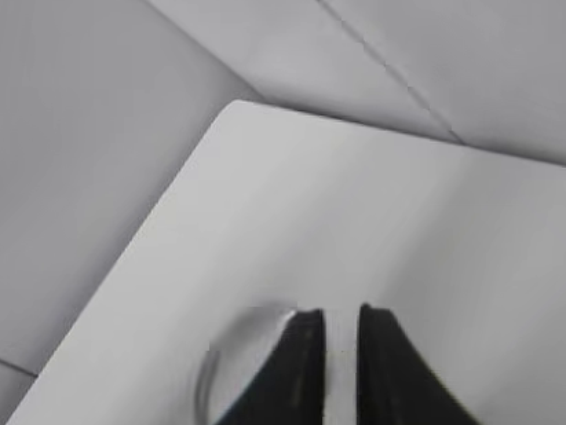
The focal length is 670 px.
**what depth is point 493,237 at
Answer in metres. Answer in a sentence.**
In camera coordinates, point 493,237 has a depth of 0.307 metres.

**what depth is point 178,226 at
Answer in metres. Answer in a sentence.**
In camera coordinates, point 178,226 has a depth of 0.665 metres.

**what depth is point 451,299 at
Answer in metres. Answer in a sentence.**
In camera coordinates, point 451,299 has a depth of 0.309 metres.

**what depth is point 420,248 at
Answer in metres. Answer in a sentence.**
In camera coordinates, point 420,248 has a depth of 0.346 metres.

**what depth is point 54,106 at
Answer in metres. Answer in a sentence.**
In camera coordinates, point 54,106 has a depth of 0.703 metres.

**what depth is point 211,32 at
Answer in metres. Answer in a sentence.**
In camera coordinates, point 211,32 has a depth of 0.608 metres.

